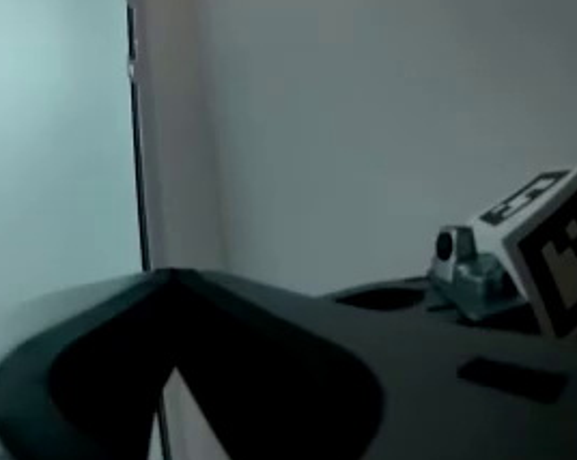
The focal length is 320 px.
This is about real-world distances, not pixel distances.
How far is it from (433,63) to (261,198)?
563 mm

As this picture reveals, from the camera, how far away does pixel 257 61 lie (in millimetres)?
889

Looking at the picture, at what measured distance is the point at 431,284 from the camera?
0.217 m

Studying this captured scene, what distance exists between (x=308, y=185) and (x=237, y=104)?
36.2 cm

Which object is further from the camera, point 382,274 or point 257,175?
point 257,175

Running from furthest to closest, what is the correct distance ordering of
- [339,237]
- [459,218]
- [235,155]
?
[235,155]
[339,237]
[459,218]

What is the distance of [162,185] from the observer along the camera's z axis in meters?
0.934

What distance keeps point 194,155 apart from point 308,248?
0.479m

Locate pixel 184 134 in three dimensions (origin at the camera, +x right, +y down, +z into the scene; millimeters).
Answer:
(-336, -307, 1005)

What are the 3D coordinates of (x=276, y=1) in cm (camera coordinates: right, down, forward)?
(0.4, -65.1, 80.2)

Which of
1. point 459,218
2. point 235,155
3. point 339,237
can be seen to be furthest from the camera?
point 235,155

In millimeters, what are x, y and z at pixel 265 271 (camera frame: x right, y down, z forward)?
(-62, 120, 979)

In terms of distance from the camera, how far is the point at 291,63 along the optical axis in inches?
32.12

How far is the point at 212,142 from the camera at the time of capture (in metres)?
1.071

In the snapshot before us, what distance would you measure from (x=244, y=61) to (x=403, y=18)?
50.6cm

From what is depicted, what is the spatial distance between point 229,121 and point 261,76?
0.624ft

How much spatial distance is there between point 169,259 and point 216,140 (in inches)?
16.42

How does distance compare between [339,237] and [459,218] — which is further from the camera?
[339,237]

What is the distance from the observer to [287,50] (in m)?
0.816

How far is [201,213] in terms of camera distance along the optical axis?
40.76 inches

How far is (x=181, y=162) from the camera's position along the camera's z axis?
0.994 meters

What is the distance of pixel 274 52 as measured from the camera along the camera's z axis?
843 mm
